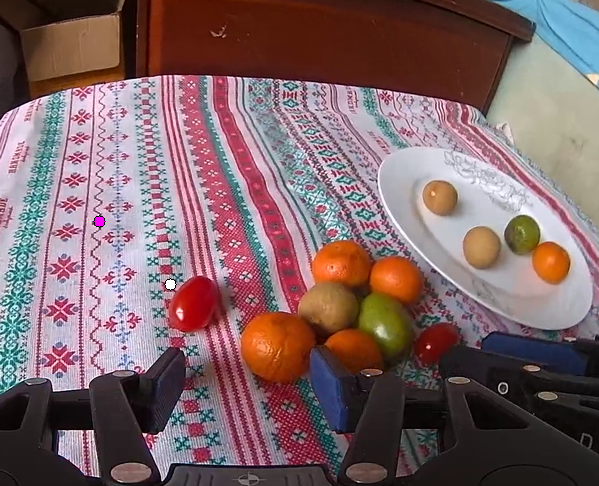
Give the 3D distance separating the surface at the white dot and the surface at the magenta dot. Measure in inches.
about 2.7 inches
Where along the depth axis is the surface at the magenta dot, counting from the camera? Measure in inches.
about 8.8 inches
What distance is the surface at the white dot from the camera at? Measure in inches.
about 7.9 inches
